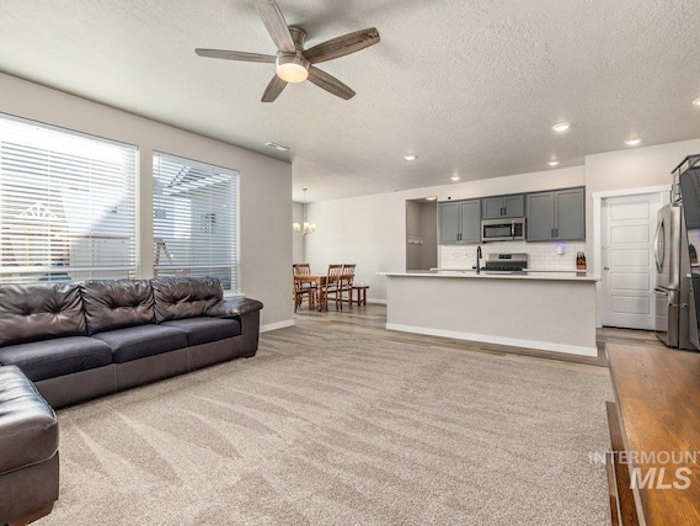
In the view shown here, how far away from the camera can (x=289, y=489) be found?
1.73 meters

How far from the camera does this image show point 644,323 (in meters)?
5.22

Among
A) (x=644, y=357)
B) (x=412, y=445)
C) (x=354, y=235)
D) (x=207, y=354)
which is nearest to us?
(x=644, y=357)

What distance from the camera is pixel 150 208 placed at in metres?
4.15

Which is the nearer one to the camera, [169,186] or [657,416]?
[657,416]

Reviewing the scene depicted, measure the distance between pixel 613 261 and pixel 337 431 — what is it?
17.0ft

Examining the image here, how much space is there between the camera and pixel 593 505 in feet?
5.29

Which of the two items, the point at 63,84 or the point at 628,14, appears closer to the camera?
the point at 628,14

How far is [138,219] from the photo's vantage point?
4.04 metres

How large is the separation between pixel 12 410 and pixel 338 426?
1.68m

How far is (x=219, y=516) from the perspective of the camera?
1548 mm

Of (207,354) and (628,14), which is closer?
(628,14)

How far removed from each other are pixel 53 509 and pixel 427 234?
28.5ft

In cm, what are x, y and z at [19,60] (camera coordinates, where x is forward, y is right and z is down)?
(290, -269, -164)

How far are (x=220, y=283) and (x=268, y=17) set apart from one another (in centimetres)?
336

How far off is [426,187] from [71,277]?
6.63m

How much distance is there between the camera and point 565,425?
7.82ft

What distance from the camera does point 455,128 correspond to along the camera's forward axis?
4.46 meters

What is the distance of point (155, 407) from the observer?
2681 mm

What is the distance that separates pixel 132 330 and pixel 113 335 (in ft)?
0.62

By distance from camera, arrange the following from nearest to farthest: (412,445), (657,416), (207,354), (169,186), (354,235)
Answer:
1. (657,416)
2. (412,445)
3. (207,354)
4. (169,186)
5. (354,235)

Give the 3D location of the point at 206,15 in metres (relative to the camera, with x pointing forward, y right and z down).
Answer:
(2.37, -0.95, -1.64)

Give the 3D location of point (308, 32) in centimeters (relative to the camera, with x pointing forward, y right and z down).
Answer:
(259, -30, -166)
